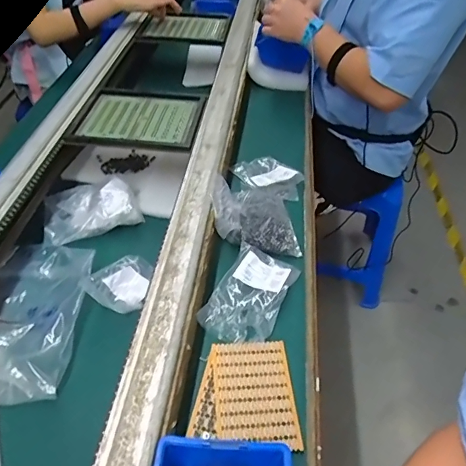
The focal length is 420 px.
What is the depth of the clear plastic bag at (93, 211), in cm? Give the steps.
Edge pixels: (44, 224), (136, 198)
True size ≈ 16.4 cm
Size in pixels = sqrt((136 - 44)^2 + (224 - 198)^2) = 96 px
Depth = focal length * true size / size in pixels = 420 * 16.4 / 96 = 71.7 cm
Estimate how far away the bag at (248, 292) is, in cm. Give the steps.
Edge pixels: (267, 254), (223, 342)
True size ≈ 13.1 cm
Size in pixels = sqrt((267 - 223)^2 + (342 - 254)^2) = 98 px
Depth = focal length * true size / size in pixels = 420 * 13.1 / 98 = 56.1 cm
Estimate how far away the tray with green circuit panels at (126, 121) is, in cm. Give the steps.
Edge pixels: (78, 122), (196, 129)
True size ≈ 21.8 cm
Size in pixels = sqrt((196 - 78)^2 + (129 - 122)^2) = 118 px
Depth = focal length * true size / size in pixels = 420 * 21.8 / 118 = 77.6 cm
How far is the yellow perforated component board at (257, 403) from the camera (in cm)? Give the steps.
Edge pixels: (257, 342), (257, 440)
True size ≈ 11.0 cm
Size in pixels = 440 - 342 = 98 px
Depth = focal length * true size / size in pixels = 420 * 11.0 / 98 = 47.1 cm
